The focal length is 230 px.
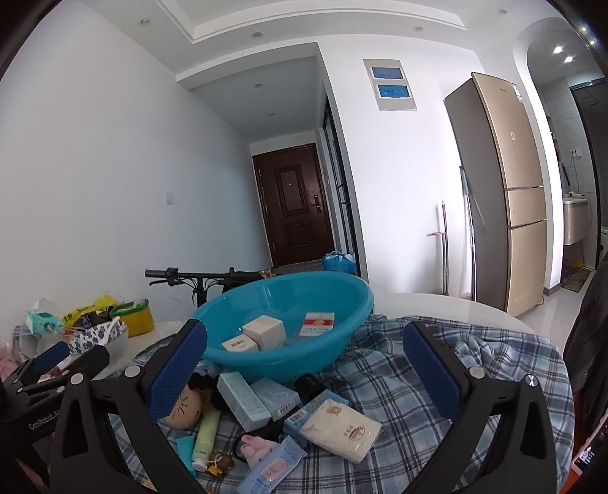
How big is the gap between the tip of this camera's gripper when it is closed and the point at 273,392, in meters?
0.194

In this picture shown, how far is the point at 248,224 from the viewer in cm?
330.6

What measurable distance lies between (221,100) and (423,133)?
86.11 inches

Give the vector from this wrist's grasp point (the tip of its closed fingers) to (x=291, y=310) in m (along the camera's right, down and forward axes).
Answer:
(-0.028, 0.098, 0.413)

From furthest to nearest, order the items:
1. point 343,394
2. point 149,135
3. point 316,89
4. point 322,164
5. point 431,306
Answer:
point 322,164
point 316,89
point 149,135
point 431,306
point 343,394

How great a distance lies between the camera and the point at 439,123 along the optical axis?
1405 mm

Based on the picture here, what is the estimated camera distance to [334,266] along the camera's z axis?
286.7cm

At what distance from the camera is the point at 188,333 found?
0.088 metres

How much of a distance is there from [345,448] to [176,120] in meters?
2.155

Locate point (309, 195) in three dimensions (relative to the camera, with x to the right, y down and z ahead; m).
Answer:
(0.125, -1.081, 4.265)

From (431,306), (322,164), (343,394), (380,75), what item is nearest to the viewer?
(343,394)

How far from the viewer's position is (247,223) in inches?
130.47

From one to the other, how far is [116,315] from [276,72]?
2.424 metres

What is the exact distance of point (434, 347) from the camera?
0.077 metres

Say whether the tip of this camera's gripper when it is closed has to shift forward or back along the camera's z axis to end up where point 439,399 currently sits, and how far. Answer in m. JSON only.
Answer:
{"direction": "back", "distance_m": 0.066}

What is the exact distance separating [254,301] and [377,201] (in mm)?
1308

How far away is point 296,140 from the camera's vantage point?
4.077 m

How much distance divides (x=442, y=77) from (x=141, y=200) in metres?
2.480

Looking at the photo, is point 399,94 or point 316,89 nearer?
point 399,94

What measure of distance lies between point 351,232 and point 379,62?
6.318 ft

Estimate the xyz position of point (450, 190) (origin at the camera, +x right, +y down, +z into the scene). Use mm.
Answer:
(1146, -496, 1509)

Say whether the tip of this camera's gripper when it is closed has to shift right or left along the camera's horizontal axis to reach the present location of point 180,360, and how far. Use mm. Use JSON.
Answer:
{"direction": "left", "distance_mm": 50}

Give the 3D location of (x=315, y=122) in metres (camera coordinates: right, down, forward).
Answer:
(0.220, -2.207, 3.471)

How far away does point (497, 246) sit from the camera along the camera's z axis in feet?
4.058

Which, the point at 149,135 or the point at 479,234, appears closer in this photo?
the point at 149,135

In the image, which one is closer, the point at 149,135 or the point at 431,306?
the point at 431,306

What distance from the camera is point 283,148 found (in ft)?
13.515
